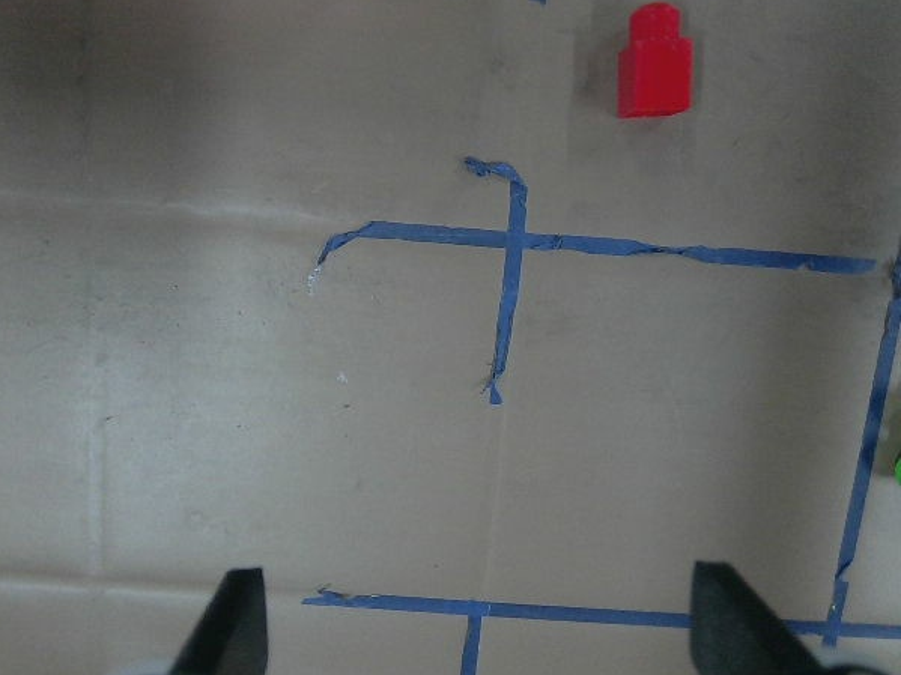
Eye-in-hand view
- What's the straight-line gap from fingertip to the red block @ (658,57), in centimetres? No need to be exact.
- 32 cm
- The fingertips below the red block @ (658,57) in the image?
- yes
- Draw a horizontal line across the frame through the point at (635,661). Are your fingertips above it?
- yes
